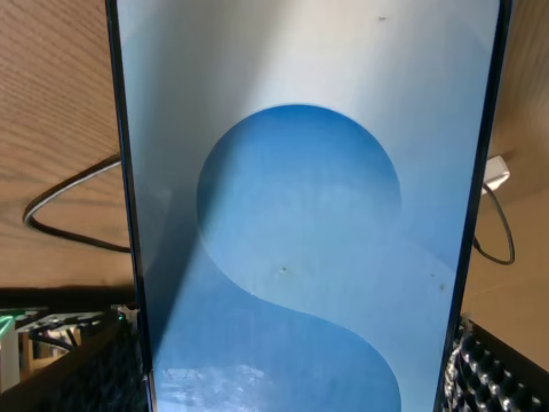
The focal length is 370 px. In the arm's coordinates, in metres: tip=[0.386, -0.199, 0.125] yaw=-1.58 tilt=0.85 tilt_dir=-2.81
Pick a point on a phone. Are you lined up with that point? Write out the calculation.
Phone: at (307, 107)
Where the gripper would land if lowered vertically: (294, 337)
Gap right in the picture ≈ 0.017 m
Gap up in the picture ≈ 0.039 m
Picture right, in the arm's axes = (cos(yaw), sin(yaw)) = (cos(-1.58), sin(-1.58)) = (-0.009, -1.000)
Picture up, in the arm's axes = (-sin(yaw), cos(yaw)) = (1.000, -0.009)
Move = gap right · picture right + gap up · picture up = 0.017 · (-0.009, -1.000) + 0.039 · (1.000, -0.009) = (0.039, -0.017) m
New position = tip + move = (0.386, -0.199) + (0.039, -0.017) = (0.425, -0.216) m
Distance to move = √(0.039² + (-0.017)²) = 0.043 m
Lined up (within 0.02 m)? 0.043 ≥ 0.02, so no
